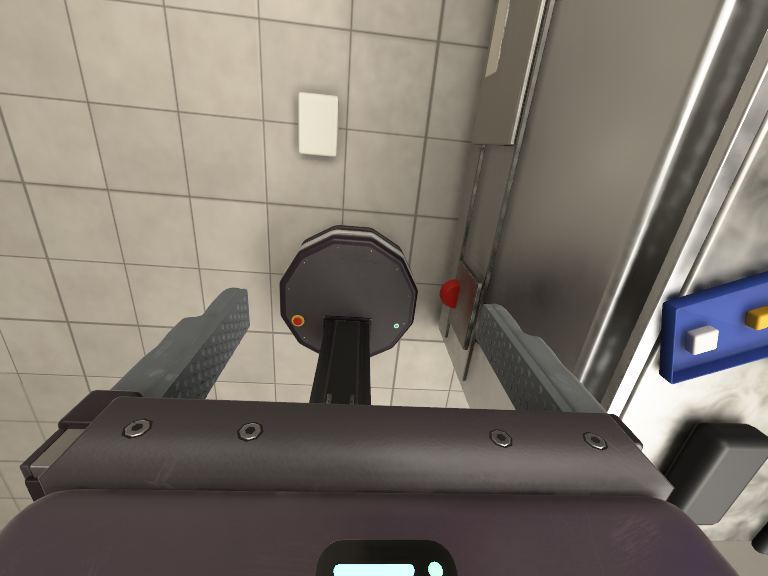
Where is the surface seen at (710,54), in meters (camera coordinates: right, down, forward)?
(0.400, -0.286, 0.412)

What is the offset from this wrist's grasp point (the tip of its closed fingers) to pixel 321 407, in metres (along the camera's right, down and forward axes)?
(-0.006, 0.013, -0.090)

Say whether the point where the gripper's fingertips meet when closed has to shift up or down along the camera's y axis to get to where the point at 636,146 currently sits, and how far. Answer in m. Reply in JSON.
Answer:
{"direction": "up", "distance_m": 0.224}

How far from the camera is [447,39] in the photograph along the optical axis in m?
1.158

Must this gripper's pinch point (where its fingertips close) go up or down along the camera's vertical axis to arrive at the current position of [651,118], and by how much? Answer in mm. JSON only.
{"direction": "up", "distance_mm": 254}

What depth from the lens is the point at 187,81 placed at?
1.168 m

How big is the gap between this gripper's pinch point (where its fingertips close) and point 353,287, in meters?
1.071

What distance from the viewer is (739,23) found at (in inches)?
15.75

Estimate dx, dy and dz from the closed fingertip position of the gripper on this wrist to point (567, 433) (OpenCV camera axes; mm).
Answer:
(48, 19, -90)

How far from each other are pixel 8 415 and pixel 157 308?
105.7 centimetres

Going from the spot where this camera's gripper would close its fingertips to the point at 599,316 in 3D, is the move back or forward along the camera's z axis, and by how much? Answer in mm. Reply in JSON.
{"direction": "forward", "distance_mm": 398}

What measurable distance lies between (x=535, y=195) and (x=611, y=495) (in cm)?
82.7

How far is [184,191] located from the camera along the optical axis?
1.312 m

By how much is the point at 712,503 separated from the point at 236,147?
1.599 meters

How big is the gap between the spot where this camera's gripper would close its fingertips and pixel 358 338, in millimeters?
1012

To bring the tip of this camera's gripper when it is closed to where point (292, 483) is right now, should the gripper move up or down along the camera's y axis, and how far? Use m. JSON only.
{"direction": "down", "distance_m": 0.020}

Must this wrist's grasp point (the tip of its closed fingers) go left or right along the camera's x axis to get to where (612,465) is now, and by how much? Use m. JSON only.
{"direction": "right", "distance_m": 0.053}

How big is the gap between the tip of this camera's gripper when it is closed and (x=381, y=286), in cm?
107.1

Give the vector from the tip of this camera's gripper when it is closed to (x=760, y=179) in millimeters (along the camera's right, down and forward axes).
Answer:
(484, -150, 263)

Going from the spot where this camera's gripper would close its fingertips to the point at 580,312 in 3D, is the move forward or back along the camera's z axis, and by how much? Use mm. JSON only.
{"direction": "forward", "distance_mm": 440}
